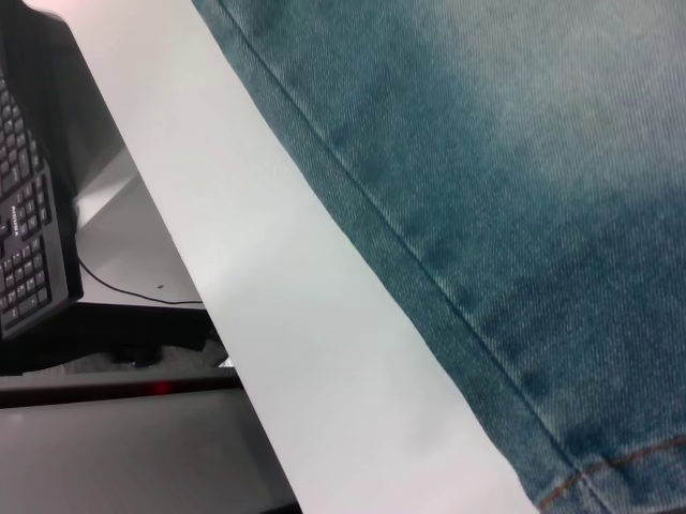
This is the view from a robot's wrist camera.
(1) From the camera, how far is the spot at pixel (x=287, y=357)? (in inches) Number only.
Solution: 10.6
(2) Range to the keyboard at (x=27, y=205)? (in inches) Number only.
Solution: 28.4
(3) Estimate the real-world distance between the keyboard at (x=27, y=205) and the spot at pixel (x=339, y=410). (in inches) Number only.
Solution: 23.5
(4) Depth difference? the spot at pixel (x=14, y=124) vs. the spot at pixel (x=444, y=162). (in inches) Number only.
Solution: 20.2
